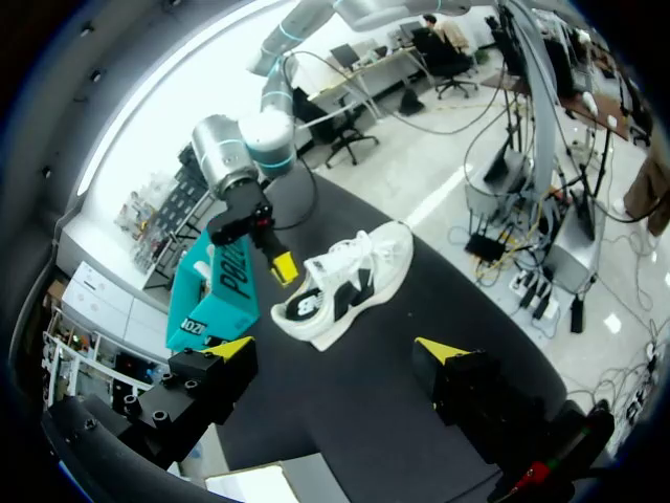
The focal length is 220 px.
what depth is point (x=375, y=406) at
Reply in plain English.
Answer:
From the viewpoint of this photo, point (x=375, y=406) is 29.2 centimeters away.
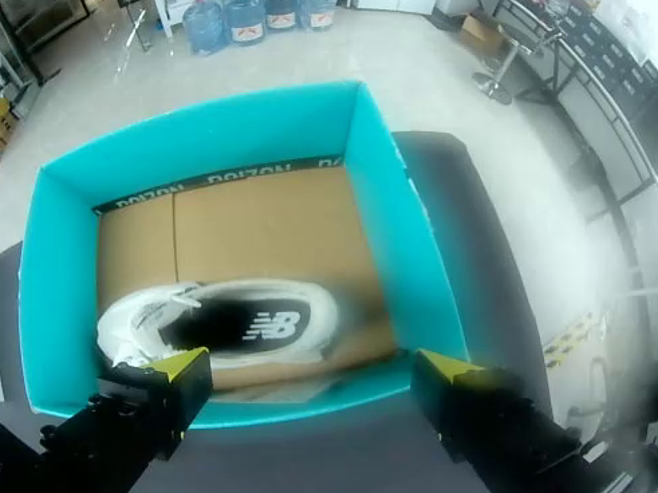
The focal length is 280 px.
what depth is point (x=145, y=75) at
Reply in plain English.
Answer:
From the viewpoint of this photo, point (x=145, y=75) is 148.7 centimeters away.
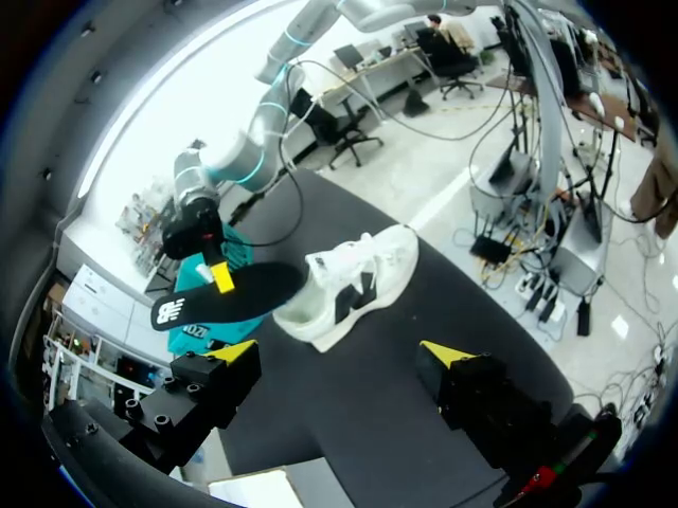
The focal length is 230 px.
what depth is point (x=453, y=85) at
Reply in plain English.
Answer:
From the viewpoint of this photo, point (x=453, y=85) is 198.6 centimeters away.
